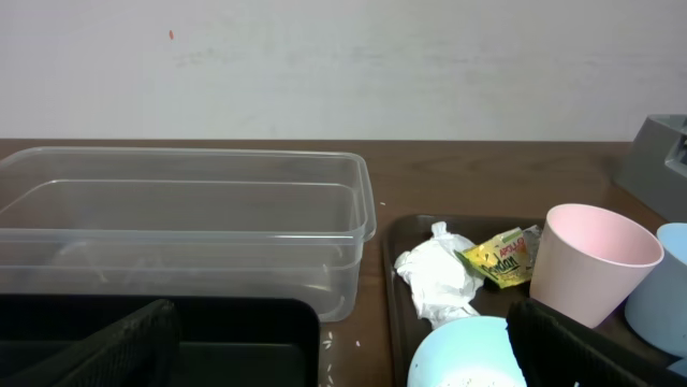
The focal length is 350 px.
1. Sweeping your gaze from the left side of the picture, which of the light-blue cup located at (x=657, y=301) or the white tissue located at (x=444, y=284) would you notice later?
The light-blue cup
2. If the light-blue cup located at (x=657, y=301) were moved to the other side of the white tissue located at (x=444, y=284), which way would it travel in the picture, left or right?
Left
